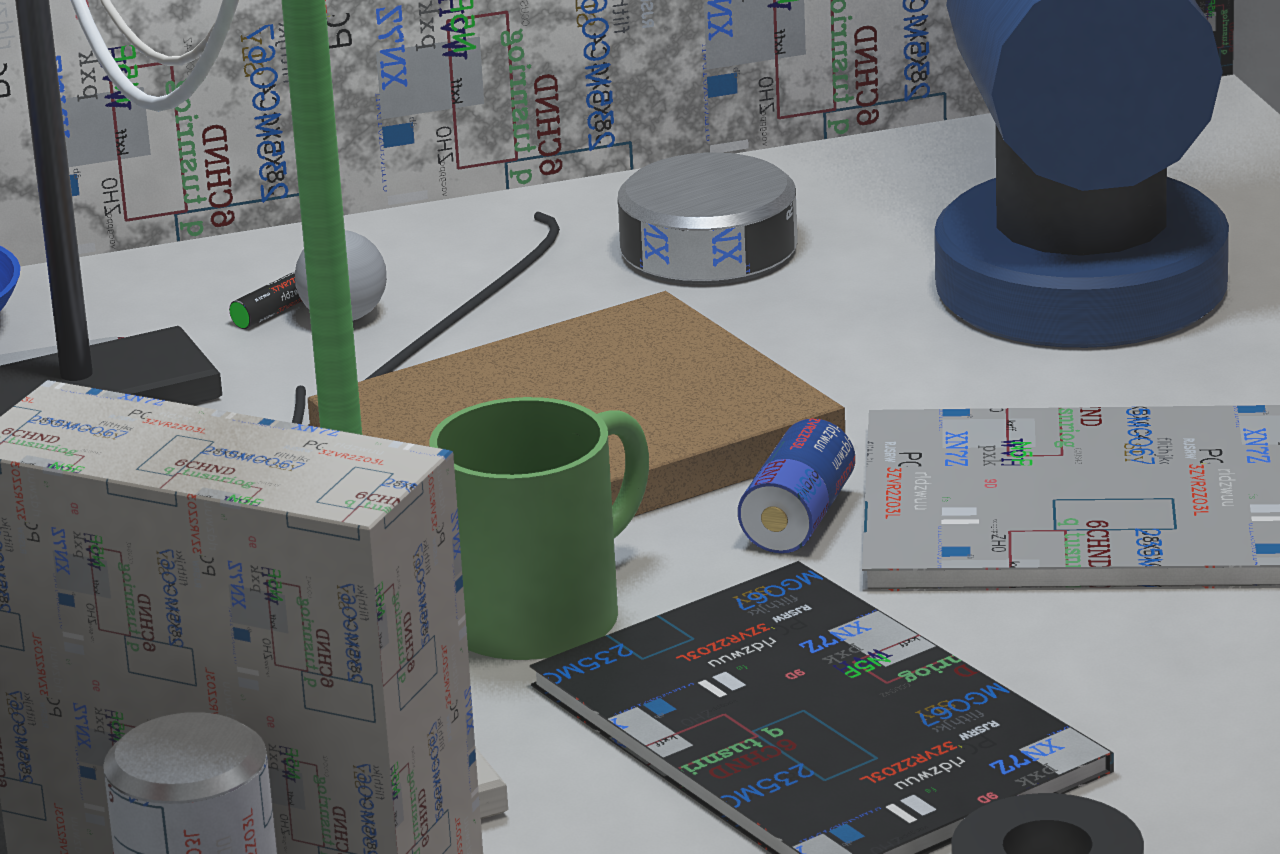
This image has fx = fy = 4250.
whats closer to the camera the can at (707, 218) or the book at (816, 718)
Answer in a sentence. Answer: In the comparison between the can at (707, 218) and the book at (816, 718), the closer to the camera is the book.
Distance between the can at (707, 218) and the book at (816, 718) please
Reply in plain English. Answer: Straight-line distance, the can at (707, 218) to the book at (816, 718): 1.4 feet.
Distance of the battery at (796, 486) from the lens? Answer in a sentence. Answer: From the viewpoint of this photo, the battery at (796, 486) is 5.7 feet away.
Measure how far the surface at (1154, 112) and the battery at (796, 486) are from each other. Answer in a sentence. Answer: The direct distance between the surface at (1154, 112) and the battery at (796, 486) works out to 0.9 feet.
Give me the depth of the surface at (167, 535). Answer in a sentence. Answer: From the viewpoint of this photo, the surface at (167, 535) is 4.6 feet away.
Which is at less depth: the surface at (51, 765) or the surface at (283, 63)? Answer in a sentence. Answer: Of the surface at (283, 63) and the surface at (51, 765), the one nearer the lens is the surface at (51, 765).
